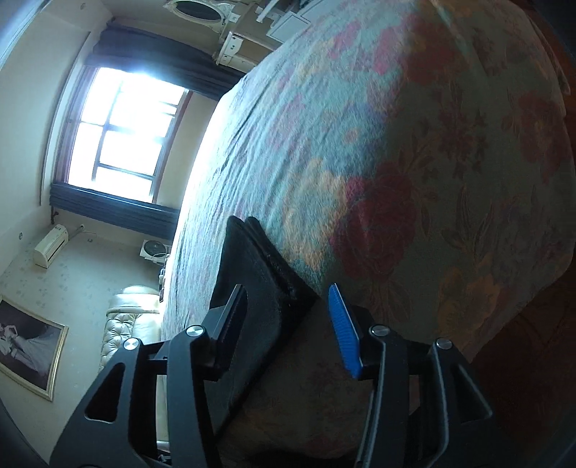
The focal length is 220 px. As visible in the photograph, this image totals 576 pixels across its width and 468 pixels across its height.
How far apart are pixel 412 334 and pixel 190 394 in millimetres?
95

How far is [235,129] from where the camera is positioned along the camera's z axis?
0.492m

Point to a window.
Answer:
(122,133)

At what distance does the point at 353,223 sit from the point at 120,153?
3.866 meters

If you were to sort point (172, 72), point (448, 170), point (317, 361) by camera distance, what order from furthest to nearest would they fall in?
point (172, 72) > point (317, 361) > point (448, 170)

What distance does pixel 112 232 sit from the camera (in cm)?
276.6

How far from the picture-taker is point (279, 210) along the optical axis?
210 millimetres

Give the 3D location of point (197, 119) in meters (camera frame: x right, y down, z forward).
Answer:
(-1.380, -1.728, 2.808)

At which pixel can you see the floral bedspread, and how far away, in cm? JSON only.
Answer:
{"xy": [414, 162], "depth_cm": 10.1}

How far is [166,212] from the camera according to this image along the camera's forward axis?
9.906 feet

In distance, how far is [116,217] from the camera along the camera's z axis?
2672mm

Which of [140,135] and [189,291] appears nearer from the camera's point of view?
[189,291]

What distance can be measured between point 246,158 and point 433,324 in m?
0.342

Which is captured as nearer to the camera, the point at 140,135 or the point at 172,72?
the point at 172,72

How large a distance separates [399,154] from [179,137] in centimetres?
351.6

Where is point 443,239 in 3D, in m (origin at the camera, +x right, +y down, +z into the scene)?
(0.071, 0.003, 0.084)

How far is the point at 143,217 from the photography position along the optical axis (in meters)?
2.877

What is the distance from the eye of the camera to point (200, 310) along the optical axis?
1.300 ft

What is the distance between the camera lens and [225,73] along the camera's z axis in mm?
2465
